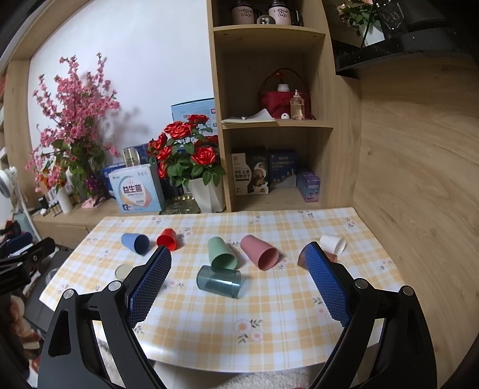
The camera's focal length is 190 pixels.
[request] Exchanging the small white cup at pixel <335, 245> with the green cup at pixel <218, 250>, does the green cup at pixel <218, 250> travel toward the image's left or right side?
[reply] right
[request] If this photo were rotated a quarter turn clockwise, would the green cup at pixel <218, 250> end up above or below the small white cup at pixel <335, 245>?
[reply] above
